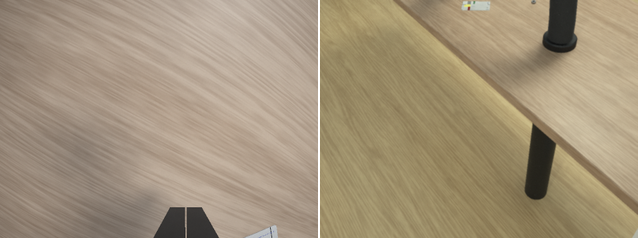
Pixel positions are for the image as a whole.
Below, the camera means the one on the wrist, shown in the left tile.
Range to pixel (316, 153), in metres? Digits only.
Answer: 0.138
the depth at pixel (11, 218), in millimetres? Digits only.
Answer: 158
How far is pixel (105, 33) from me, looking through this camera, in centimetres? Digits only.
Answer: 12.1
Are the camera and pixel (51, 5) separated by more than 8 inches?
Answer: No.
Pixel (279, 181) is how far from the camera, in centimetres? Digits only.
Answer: 14.4
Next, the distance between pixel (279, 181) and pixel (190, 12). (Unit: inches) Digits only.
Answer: 5.3
